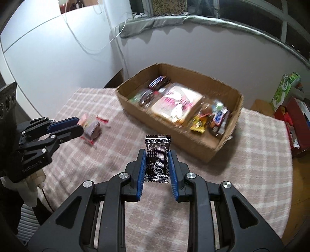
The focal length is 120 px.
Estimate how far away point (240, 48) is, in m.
0.416
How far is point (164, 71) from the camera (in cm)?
33.7
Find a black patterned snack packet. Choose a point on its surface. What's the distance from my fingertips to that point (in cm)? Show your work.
Where the fingertips would meet: pixel (156, 155), depth ≈ 12.9 cm
Black patterned snack packet: pixel (158, 159), depth ≈ 11.9 cm
Ahead = object depth - fingertip depth = 11.9 - 12.9 = -1.0 cm
Right of the fingertips ≈ 0.2 cm
Down from the fingertips ≈ 0.1 cm
Straight-line distance = sqrt(ahead^2 + right^2 + down^2) = sqrt((-1.0)^2 + 0.2^2 + 0.1^2) = 1.0 cm
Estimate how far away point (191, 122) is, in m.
0.239
